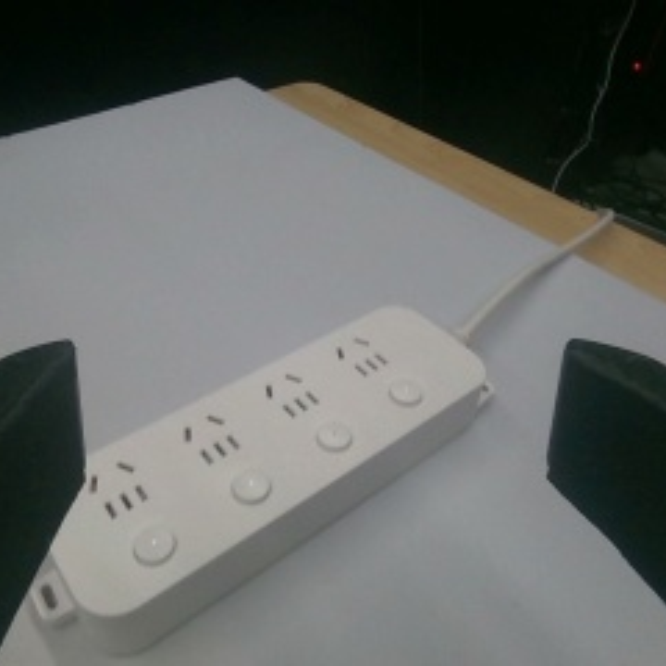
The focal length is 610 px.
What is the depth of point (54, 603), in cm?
22.1
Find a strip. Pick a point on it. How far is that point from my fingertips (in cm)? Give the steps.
Where the fingertips would meet: at (299, 367), depth ≈ 11.2 cm
Strip: at (276, 459), depth ≈ 24.2 cm
Forward = object depth - fingertip depth = 24.2 - 11.2 = 13.0 cm
Right of the fingertips ≈ 0.1 cm
Down from the fingertips ≈ 4.4 cm
Straight-line distance = √(forward² + right² + down²) = √(13.0² + 0.1² + 4.4²) = 13.7 cm
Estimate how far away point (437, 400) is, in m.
0.266
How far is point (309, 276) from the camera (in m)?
0.387
